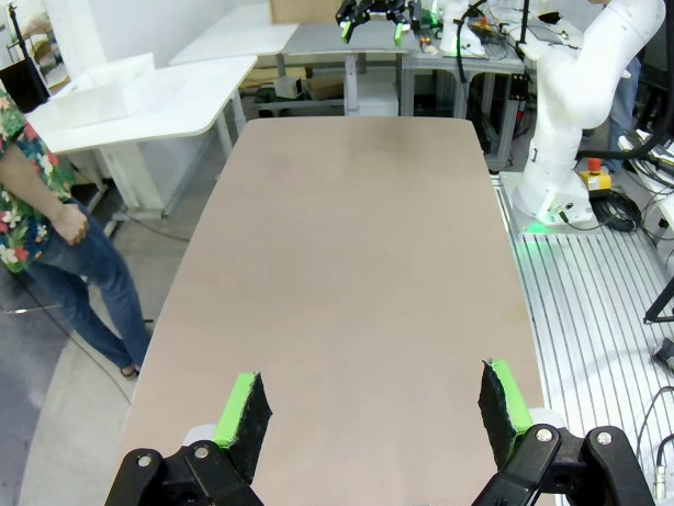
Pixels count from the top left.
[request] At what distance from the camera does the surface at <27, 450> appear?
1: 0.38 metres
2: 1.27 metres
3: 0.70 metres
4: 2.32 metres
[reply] 2
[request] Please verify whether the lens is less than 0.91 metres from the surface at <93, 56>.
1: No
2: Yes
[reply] 1
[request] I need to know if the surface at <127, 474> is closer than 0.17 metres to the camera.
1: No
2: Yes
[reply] 2
